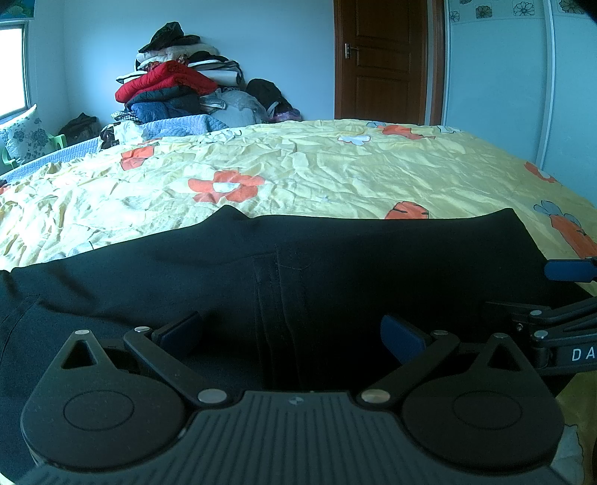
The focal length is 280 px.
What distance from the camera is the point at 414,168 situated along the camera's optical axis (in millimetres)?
351

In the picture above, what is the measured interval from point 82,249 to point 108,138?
722 mm

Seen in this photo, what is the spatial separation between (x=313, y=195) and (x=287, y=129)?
338mm

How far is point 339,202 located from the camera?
27.4cm

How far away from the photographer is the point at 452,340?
0.085 meters

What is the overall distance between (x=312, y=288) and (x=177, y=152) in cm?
44.1

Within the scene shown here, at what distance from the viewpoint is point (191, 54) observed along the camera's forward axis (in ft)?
4.946

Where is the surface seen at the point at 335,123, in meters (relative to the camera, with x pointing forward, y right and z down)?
(0.589, 0.090, -0.295)

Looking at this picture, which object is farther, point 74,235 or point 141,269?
point 74,235

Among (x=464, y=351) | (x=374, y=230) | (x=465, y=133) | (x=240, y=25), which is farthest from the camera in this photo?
(x=240, y=25)

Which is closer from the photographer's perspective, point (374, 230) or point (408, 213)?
point (374, 230)

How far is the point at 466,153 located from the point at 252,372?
1.689ft

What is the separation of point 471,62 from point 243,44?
173.7 cm

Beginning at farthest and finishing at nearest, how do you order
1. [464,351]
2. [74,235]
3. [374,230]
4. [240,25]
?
[240,25] > [74,235] > [374,230] > [464,351]

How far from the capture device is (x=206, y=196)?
29.9cm

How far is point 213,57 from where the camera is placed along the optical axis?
159.8cm

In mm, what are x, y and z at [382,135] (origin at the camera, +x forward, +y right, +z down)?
(496, 170, -227)

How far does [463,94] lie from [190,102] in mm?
1557

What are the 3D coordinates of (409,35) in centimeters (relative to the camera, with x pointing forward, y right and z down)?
(168.4, 96.9, -183.7)

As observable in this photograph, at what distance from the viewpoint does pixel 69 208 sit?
0.983 feet

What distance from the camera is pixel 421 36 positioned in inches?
65.93

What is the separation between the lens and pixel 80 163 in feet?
1.691

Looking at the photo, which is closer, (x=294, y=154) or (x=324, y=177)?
(x=324, y=177)
